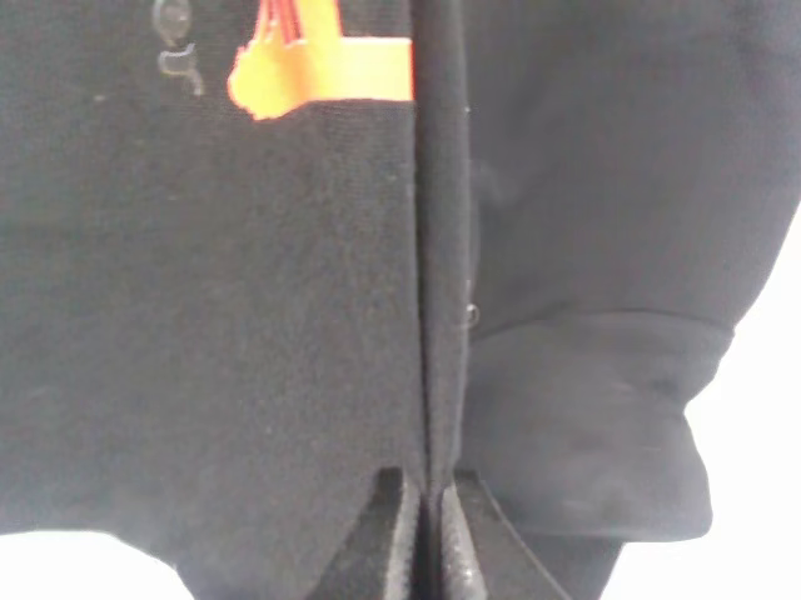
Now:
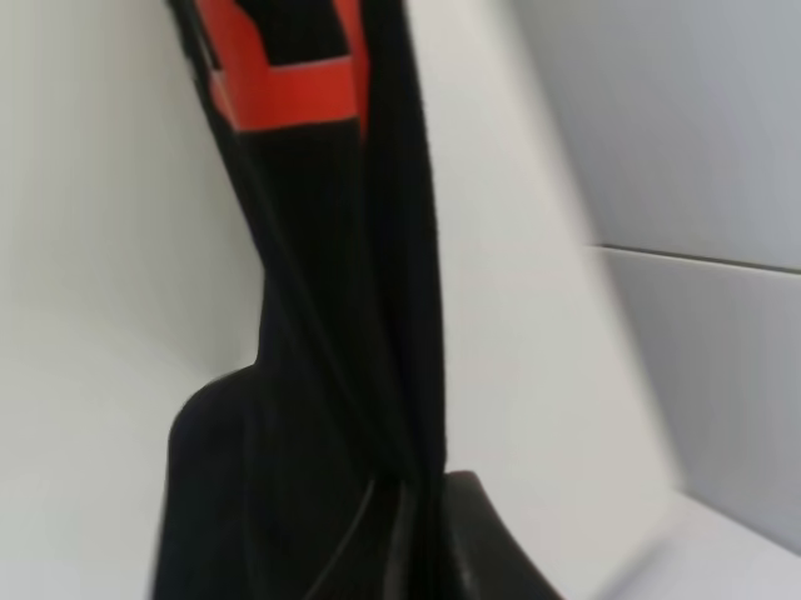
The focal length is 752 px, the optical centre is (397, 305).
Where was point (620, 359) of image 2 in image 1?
out of view
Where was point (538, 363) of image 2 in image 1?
out of view
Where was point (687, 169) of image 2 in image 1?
out of view
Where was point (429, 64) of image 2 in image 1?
out of view
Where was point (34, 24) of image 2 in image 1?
out of view
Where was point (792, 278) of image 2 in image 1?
out of view
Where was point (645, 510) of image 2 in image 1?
out of view
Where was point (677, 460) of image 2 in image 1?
out of view
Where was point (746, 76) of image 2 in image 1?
out of view
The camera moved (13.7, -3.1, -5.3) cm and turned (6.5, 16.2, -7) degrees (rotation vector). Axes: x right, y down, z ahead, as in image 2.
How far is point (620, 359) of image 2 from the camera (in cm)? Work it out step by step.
Same point in image 1: out of view, so can't triangulate
Depth by eye ~ 57.8 cm
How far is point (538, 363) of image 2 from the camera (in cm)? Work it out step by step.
Same point in image 1: out of view, so can't triangulate
Depth by eye ~ 51.0 cm
